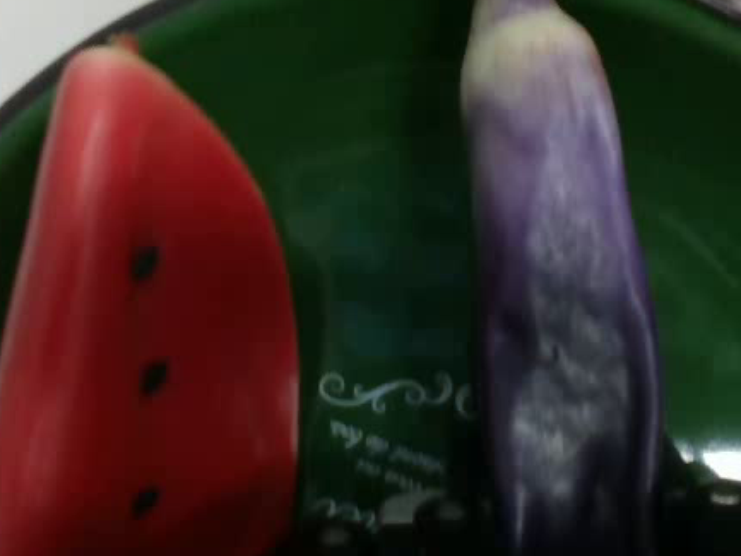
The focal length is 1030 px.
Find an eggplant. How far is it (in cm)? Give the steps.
Position in the image: (569, 351)
Edge pixels: (478, 293), (646, 283)
Size in pixels = √((646 − 478)² + (293 − 283)²) = 168 px
Actual size ≈ 2.7 cm
Depth = focal length × actual size ÷ size in pixels = 1030 × 2.7 ÷ 168 = 16.6 cm
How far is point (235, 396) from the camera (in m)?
0.166
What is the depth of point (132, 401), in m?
0.138
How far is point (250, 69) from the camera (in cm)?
19.5
